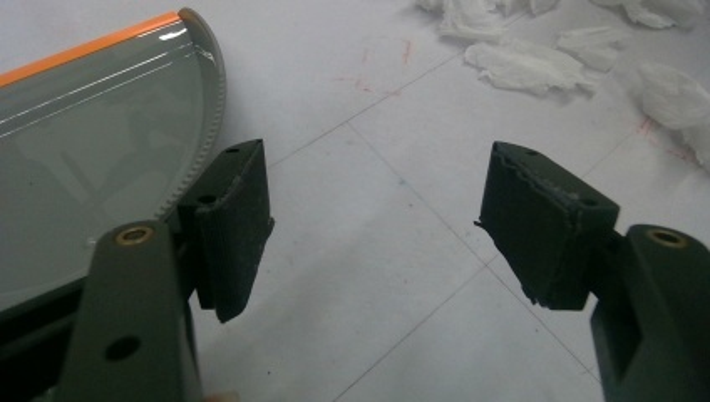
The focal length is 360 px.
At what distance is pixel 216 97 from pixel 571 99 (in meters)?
0.177

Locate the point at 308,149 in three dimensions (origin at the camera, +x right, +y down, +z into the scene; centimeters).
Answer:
(-2.2, -2.4, 17.2)

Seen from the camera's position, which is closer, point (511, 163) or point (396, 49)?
point (511, 163)

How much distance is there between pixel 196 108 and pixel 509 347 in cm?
17.5

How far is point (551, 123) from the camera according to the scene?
7.22 inches

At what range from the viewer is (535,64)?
19.7cm

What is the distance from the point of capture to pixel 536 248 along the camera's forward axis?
0.284 ft

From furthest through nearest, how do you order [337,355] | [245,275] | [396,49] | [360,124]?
[396,49] → [360,124] → [337,355] → [245,275]

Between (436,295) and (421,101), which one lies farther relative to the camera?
(421,101)

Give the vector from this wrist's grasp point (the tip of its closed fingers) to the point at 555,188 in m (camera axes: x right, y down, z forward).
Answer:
(0.040, 0.002, -0.026)

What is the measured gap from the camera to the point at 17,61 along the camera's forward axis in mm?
191

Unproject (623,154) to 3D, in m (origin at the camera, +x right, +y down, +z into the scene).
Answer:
(0.131, -0.023, 0.176)

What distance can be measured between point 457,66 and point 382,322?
14.3cm

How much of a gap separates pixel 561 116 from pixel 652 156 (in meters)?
0.045

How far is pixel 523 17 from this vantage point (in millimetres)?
217

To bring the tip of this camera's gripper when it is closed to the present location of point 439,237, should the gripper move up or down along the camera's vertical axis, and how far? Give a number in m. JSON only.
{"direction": "down", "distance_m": 0.020}

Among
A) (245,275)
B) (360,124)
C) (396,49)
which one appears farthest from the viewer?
(396,49)

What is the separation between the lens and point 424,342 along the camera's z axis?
13.4 cm

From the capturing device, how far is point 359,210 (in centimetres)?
15.9

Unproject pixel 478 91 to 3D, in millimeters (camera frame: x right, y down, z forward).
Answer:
(65, -58, 192)

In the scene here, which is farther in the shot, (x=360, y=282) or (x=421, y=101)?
(x=421, y=101)

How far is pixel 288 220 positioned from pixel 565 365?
11.9cm

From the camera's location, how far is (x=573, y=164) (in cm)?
17.2

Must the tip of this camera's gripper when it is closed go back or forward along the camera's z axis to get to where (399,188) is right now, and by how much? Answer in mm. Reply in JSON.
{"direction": "forward", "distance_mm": 56}

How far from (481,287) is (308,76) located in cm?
13.5

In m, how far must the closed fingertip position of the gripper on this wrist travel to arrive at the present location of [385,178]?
0.059

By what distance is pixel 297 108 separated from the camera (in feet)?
0.603
